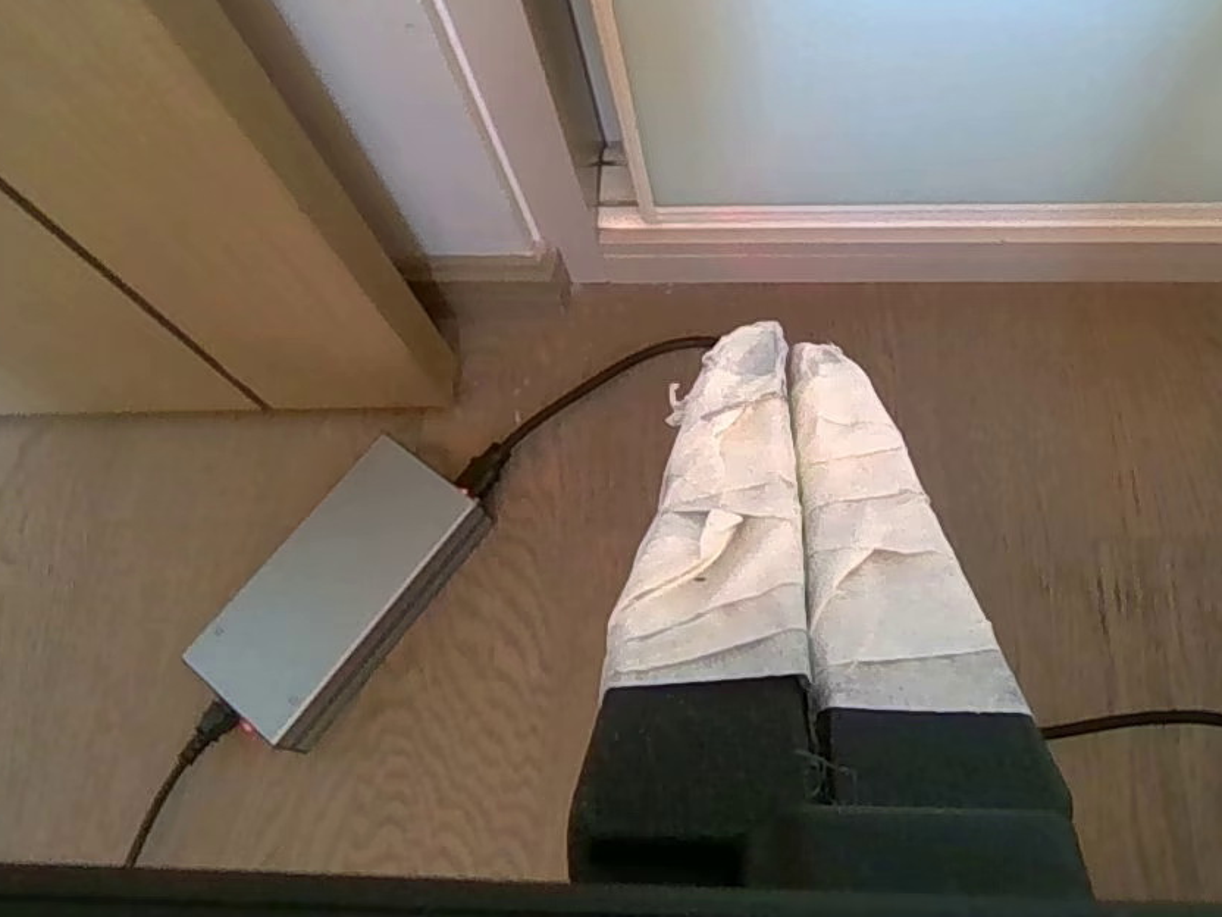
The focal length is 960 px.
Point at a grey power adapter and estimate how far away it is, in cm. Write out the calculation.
Position in the image: (335, 594)
Edges: (235, 715), (437, 473)
Span in the image = sqrt((437 - 235)^2 + (715 - 473)^2) = 315 px
True span: about 20.7 cm
Depth = focal length * true span / span in the image = 960 * 20.7 / 315 = 63.1 cm
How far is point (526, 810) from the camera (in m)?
0.644
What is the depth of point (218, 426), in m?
0.797
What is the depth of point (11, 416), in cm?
81.9
